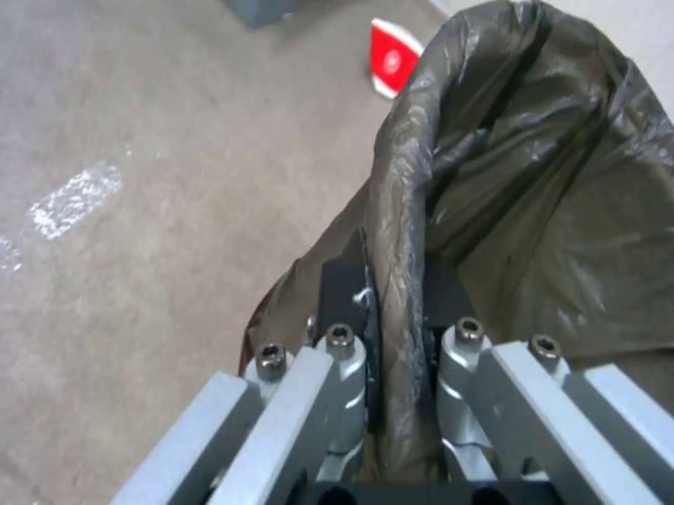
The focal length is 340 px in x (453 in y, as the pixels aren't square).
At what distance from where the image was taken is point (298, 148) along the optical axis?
2.342 ft

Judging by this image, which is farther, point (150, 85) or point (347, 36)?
point (347, 36)

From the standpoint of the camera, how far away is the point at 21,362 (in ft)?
1.23

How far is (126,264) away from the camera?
46.7 centimetres

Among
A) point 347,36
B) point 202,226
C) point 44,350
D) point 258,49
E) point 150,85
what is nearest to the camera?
point 44,350

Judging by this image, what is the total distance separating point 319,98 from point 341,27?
28.6cm

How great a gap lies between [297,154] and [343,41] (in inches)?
16.17

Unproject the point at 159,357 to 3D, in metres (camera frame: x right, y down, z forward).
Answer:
(-0.226, 0.098, 0.437)

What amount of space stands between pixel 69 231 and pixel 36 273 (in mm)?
56

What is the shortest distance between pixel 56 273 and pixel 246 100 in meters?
0.41

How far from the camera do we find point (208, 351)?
0.47 m

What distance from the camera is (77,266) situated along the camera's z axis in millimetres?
438

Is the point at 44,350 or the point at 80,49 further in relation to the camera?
the point at 80,49

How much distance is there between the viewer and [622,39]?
107.2 cm

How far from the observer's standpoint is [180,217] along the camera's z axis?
53.2 cm

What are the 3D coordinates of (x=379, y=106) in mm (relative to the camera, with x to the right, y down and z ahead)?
(112, -293, 903)

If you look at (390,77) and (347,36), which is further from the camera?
(347,36)

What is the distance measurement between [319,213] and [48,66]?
1.550 feet

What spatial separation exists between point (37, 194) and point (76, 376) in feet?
0.67

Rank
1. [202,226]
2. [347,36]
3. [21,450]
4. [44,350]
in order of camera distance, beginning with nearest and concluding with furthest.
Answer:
[21,450] < [44,350] < [202,226] < [347,36]

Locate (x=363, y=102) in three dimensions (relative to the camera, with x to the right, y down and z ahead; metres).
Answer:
(0.068, -0.296, 0.883)

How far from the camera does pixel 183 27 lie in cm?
71.7

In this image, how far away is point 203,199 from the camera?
22.14 inches
